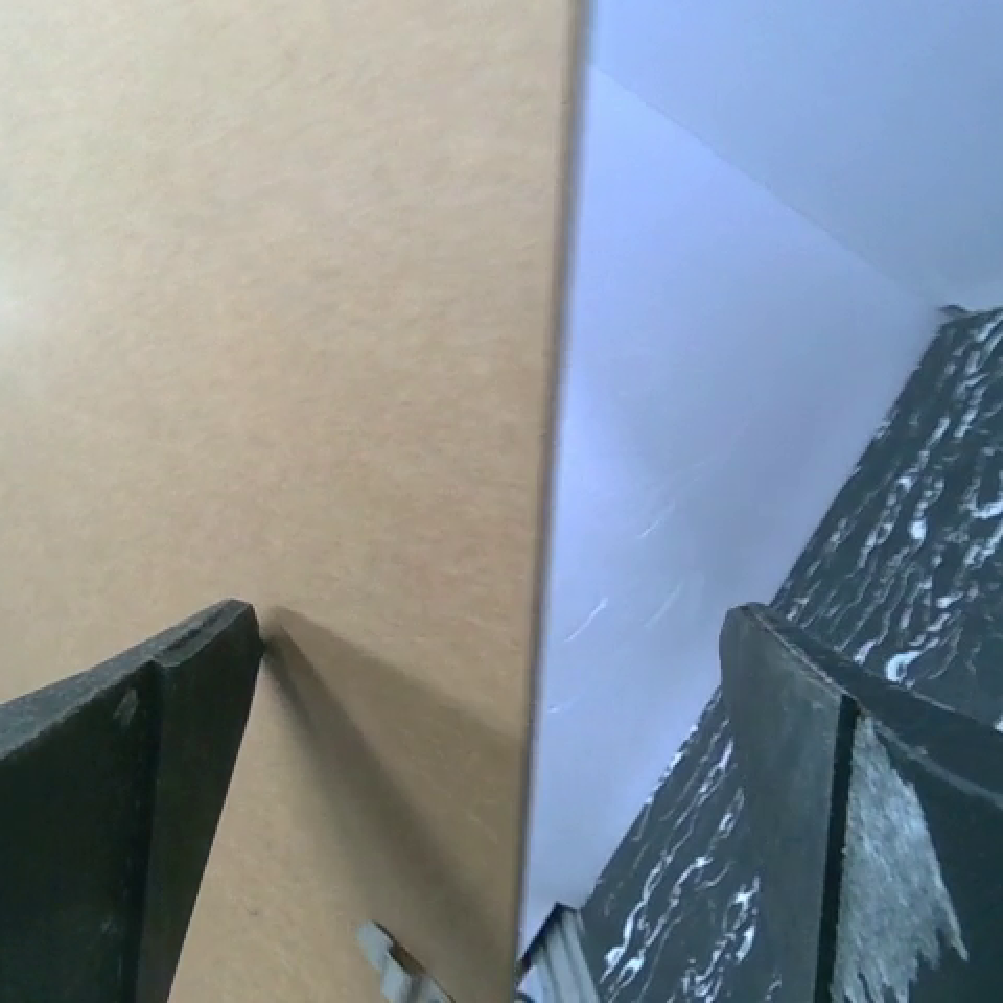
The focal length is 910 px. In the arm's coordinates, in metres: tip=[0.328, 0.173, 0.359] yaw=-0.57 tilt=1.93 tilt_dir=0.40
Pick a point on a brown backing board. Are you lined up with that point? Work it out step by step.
Brown backing board: at (220, 199)
Going straight down, the gripper lands at: (484, 617)
Gap right in the image ~ 0.032 m (as if seen from straight overhead; perspective puts the point's pixel left of the landing spot)
Gap up in the image ~ 0.009 m
Image right, in the arm's axes = (cos(yaw), sin(yaw)) = (cos(-0.57), sin(-0.57)) = (0.842, -0.540)
Image up, in the arm's axes = (-sin(yaw), cos(yaw)) = (0.540, 0.842)
Move = gap right * image right + gap up * image up = 0.032 * (0.842, -0.540) + 0.009 * (0.540, 0.842) = (0.032, -0.010) m
New position = tip + move = (0.328, 0.173) + (0.032, -0.010) = (0.360, 0.163) m
Length of the move = sqrt(0.032**2 + (-0.010)**2) = 0.034 m
Lined up (within 0.02 m)? 0.034 >= 0.02, so no
